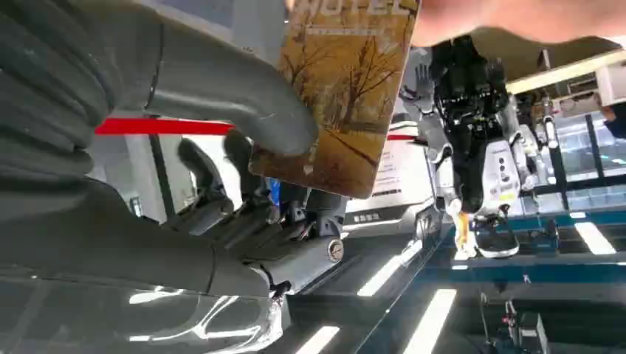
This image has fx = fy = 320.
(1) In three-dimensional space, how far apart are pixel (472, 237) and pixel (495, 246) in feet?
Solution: Roughly 0.4 feet
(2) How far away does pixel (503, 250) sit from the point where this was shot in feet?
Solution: Roughly 5.7 feet
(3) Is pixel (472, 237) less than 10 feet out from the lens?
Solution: Yes
